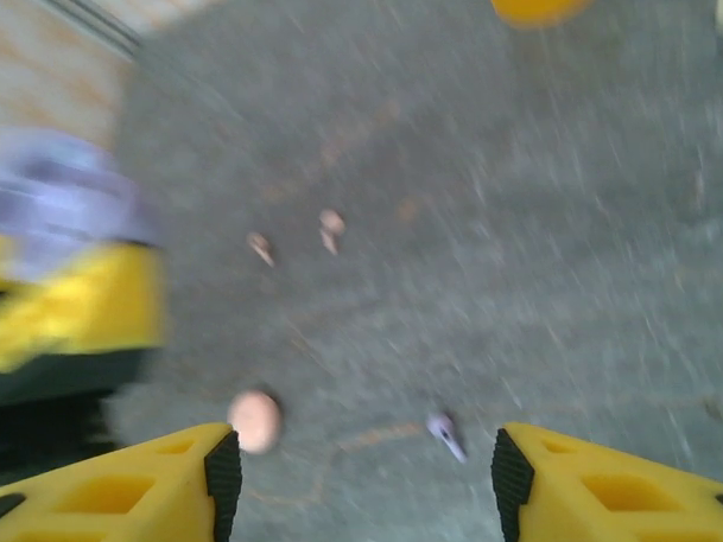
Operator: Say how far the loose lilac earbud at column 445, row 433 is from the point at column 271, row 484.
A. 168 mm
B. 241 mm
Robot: A
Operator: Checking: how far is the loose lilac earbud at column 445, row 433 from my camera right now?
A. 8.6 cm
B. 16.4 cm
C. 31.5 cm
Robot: C
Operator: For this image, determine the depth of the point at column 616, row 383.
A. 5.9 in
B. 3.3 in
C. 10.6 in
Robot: C
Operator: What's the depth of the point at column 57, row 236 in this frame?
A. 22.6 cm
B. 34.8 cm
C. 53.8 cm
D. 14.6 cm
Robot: D
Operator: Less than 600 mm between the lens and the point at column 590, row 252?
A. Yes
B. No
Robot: A
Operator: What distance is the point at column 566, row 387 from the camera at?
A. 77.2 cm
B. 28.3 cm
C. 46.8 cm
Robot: B
